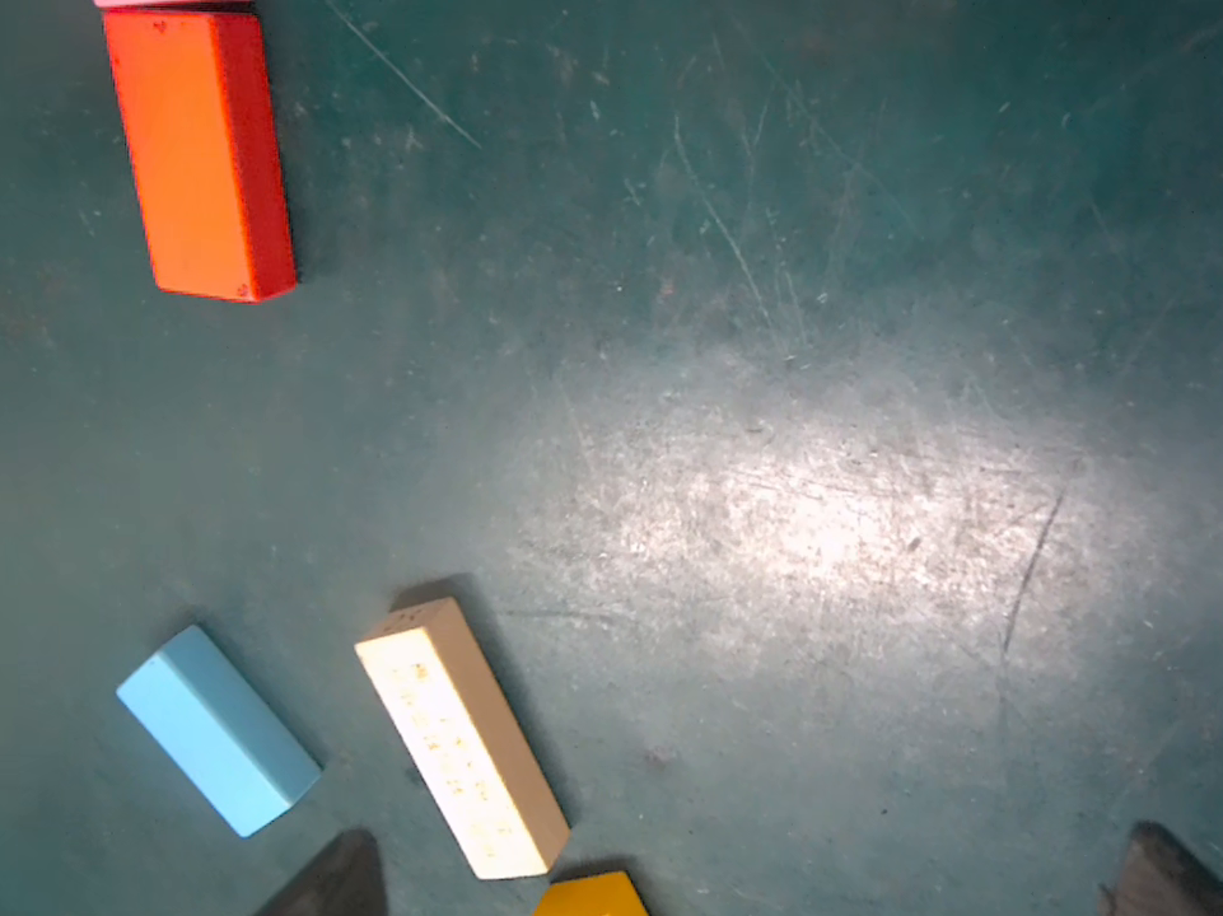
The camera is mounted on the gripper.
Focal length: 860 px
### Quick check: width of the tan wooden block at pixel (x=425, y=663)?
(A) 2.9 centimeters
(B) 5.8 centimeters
(A)

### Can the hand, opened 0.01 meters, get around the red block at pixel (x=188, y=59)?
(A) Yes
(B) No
(B)

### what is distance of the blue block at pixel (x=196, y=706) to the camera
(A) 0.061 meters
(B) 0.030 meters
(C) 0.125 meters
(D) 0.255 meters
(D)

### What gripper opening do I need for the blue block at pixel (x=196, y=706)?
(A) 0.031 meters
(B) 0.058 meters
(A)

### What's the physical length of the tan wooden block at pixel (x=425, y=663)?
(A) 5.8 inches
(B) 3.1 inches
(B)

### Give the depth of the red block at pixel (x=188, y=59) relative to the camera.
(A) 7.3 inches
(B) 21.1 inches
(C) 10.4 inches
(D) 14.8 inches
(A)

